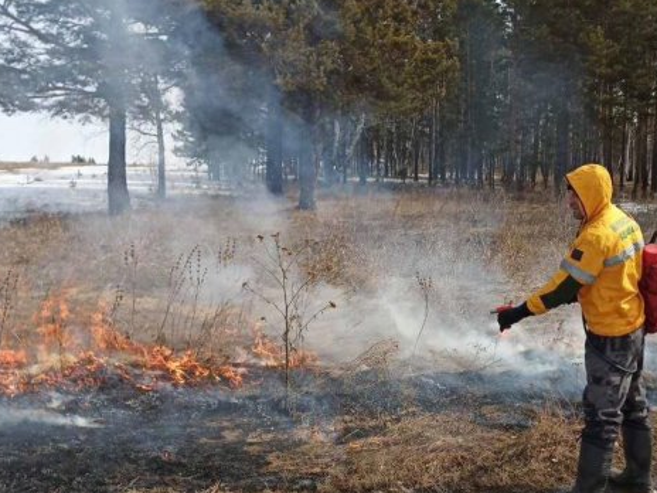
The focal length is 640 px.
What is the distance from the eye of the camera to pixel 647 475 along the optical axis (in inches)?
143

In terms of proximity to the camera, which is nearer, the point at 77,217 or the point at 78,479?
the point at 78,479

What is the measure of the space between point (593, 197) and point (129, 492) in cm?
306

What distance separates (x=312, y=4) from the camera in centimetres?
1215

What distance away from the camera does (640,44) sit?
2333 centimetres

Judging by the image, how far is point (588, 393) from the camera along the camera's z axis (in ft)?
11.6

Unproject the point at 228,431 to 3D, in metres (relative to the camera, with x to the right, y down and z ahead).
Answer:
(-0.73, 1.37, 4.73)

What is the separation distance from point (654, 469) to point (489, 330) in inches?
130

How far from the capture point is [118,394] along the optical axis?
17.5 feet

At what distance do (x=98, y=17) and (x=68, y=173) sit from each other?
101ft

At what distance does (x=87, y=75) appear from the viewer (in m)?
12.5

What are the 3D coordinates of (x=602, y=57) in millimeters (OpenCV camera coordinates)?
(9192, -6331, 21359)

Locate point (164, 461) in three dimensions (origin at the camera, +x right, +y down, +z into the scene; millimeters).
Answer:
(-1056, 1389, 4160)

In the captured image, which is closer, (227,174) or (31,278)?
(31,278)

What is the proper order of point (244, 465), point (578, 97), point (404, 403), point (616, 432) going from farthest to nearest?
point (578, 97) > point (404, 403) > point (244, 465) > point (616, 432)

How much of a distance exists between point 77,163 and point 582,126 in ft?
149

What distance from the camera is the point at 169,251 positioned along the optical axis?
10774 millimetres

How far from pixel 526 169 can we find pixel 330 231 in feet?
127

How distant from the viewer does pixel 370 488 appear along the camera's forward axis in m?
3.69

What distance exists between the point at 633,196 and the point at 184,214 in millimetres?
18573

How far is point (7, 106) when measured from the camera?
45.8ft

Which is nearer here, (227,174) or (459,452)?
(459,452)

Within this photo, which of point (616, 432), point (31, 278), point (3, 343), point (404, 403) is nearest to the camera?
point (616, 432)
